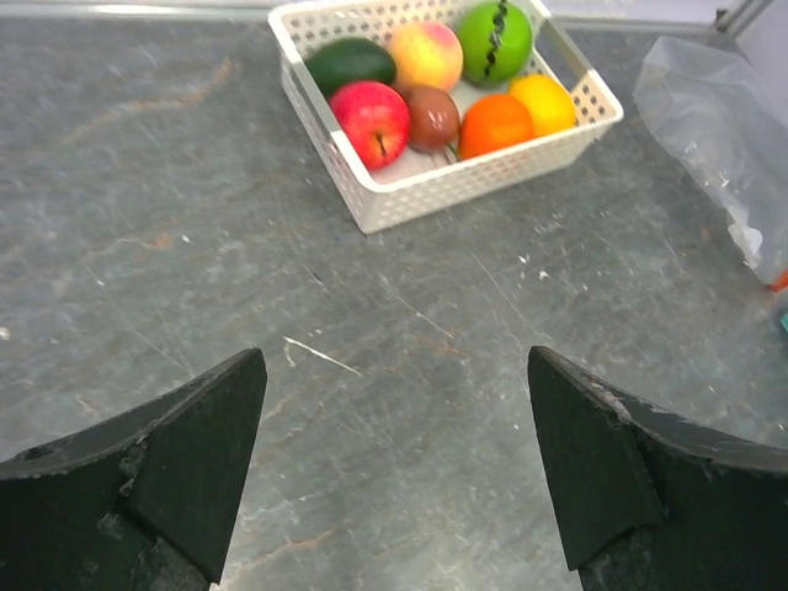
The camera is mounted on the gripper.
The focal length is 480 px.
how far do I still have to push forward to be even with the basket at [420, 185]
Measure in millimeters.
Approx. 242 mm.
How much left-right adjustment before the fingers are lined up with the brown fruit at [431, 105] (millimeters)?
About 34 mm to the right, I think.
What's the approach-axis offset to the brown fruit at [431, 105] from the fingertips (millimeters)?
Around 350 mm to go.
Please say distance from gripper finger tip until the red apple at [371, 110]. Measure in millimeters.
About 320 mm from the red apple at [371, 110].
